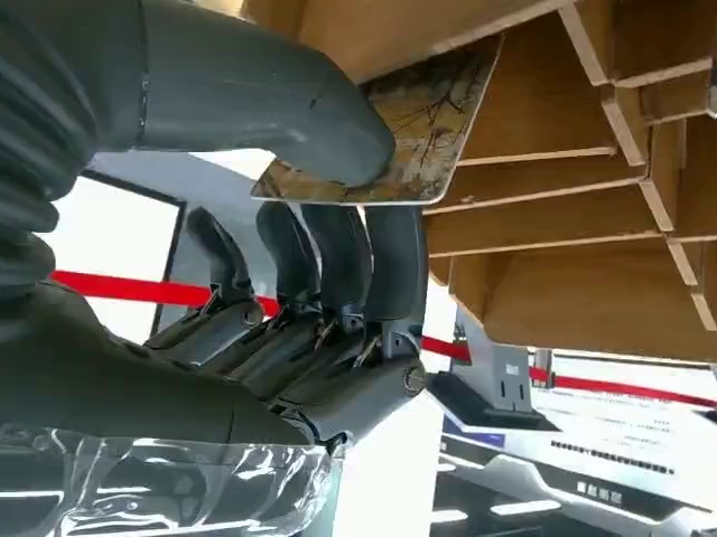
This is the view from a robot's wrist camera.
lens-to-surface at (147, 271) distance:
293 centimetres
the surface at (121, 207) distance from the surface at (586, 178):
310 centimetres
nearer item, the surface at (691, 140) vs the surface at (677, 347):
the surface at (691, 140)
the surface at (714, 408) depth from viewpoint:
261 centimetres
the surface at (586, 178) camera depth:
14 centimetres
